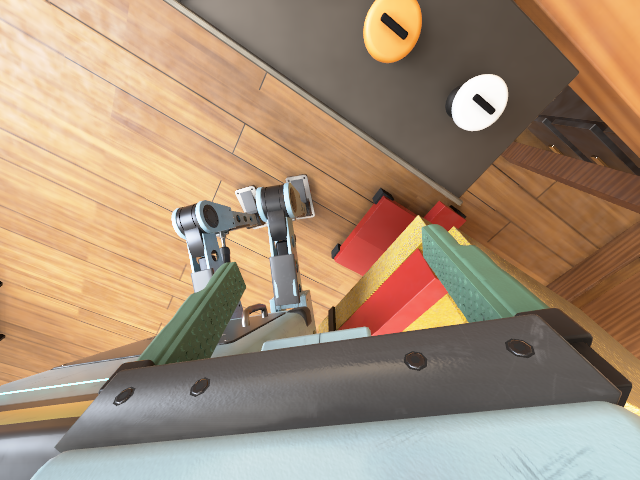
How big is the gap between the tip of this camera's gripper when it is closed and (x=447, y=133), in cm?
18.8

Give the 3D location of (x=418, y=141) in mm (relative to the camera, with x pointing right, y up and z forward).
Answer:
(97, 97, 247)

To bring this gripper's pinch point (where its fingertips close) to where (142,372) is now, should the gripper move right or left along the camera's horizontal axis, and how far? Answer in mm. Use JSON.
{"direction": "left", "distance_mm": 53}

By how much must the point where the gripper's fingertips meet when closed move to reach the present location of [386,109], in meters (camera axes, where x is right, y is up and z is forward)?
(0.057, 0.132, 0.081)

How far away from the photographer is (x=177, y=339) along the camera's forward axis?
3.91 inches

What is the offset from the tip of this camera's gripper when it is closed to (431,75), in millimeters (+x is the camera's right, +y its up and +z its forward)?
(92, 155, 67)

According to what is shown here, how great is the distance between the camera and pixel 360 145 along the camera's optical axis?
99.5cm

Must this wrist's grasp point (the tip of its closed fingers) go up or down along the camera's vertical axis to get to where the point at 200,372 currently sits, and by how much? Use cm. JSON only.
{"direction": "down", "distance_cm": 2.2}

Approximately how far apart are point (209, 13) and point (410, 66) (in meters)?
0.169

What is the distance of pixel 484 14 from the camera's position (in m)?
0.199

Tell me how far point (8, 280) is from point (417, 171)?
2151 mm

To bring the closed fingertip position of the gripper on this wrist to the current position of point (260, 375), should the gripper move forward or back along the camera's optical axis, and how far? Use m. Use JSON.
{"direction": "back", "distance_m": 0.093}

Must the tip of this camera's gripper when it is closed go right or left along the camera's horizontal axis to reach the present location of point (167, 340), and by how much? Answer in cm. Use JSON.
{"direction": "left", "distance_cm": 6.4}

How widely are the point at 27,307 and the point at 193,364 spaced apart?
2.241 m

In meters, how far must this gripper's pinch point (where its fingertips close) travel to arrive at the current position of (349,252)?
1.003

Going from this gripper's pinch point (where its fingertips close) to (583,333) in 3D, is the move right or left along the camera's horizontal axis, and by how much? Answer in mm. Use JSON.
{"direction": "right", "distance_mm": 61}

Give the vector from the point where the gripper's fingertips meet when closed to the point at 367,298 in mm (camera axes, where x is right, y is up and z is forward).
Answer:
(129, -153, 558)

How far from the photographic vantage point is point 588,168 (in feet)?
2.257

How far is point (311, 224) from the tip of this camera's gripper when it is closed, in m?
1.029

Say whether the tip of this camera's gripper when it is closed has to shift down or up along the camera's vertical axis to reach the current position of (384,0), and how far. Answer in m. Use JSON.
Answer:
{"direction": "up", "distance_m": 0.171}
